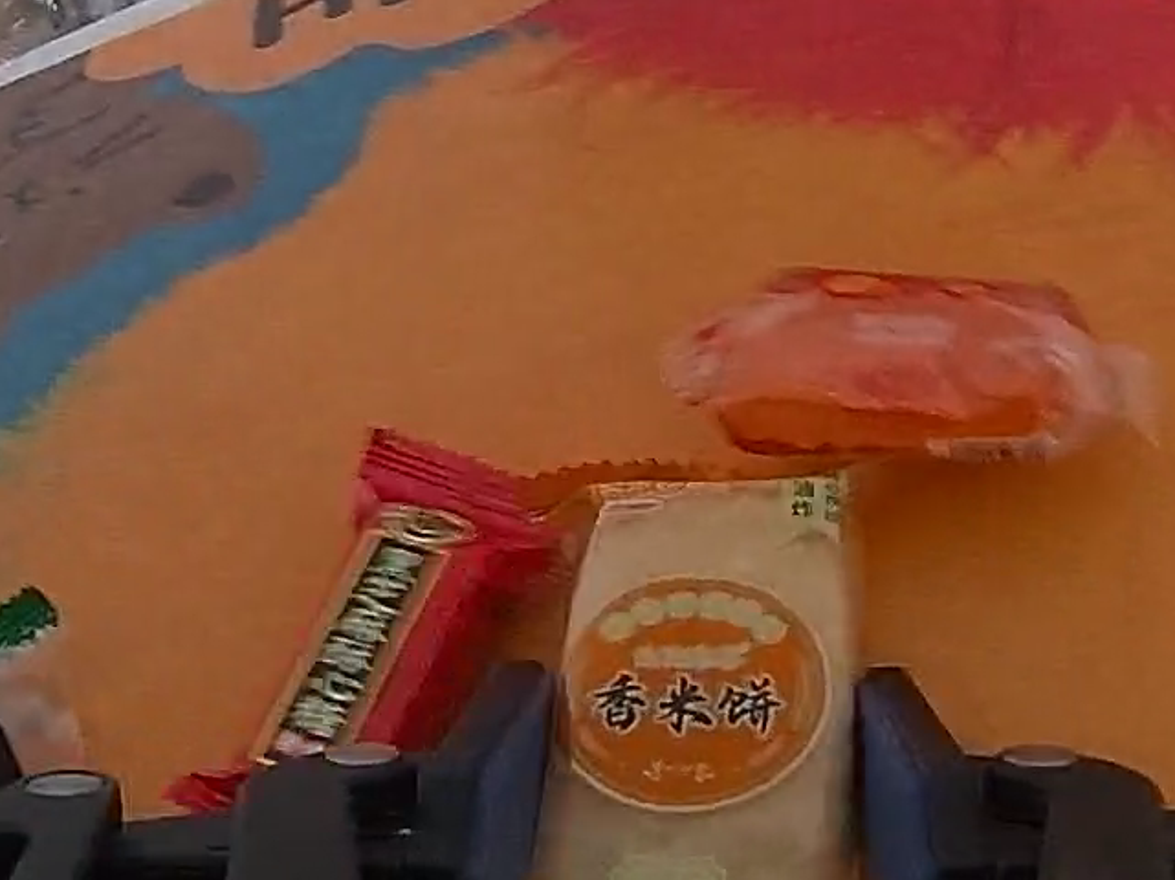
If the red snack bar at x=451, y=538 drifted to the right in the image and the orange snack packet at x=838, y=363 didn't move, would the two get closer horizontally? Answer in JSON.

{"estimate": "yes"}

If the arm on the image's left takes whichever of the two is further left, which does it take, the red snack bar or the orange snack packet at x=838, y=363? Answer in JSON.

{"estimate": "the red snack bar"}

